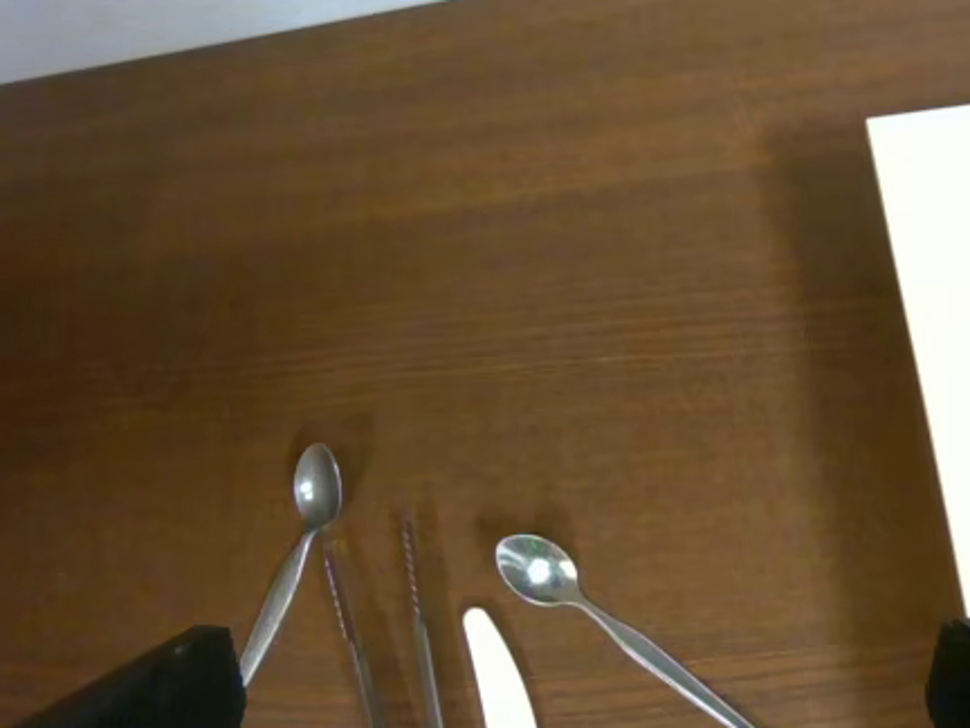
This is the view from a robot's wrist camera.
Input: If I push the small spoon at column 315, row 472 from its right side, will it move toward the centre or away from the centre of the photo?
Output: Away from the centre
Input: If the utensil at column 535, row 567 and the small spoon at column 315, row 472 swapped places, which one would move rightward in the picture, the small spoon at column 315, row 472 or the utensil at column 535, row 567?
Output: The small spoon
